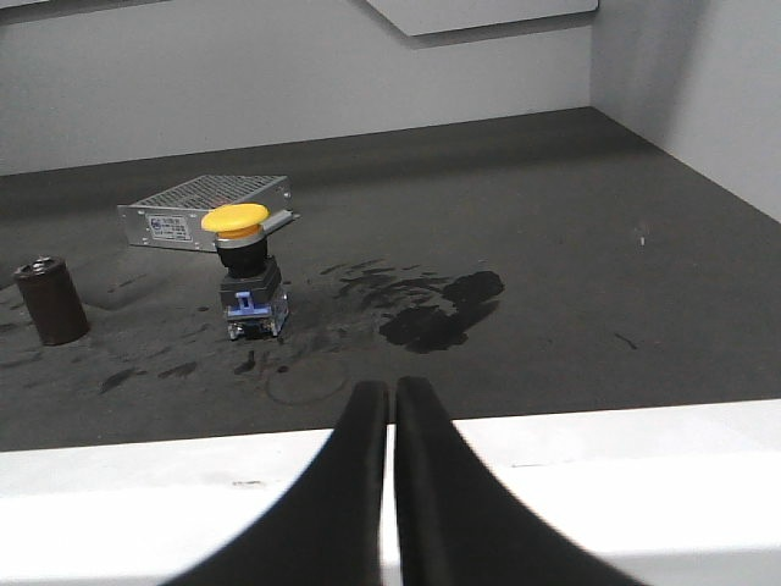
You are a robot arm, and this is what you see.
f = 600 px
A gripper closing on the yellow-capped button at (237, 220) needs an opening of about 3.4 cm.
